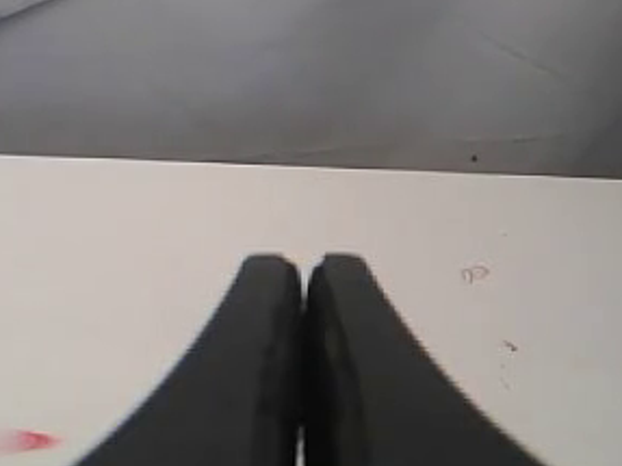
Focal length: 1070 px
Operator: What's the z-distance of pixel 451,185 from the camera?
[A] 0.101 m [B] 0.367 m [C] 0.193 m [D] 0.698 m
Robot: D
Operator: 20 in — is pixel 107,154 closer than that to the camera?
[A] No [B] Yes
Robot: A
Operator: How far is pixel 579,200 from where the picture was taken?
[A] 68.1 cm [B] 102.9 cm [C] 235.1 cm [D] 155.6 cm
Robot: A
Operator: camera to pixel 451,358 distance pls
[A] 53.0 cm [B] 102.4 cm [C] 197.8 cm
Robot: A
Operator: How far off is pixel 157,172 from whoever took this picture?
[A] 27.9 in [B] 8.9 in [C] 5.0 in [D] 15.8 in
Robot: A
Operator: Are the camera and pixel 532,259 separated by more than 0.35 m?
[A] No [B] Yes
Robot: B
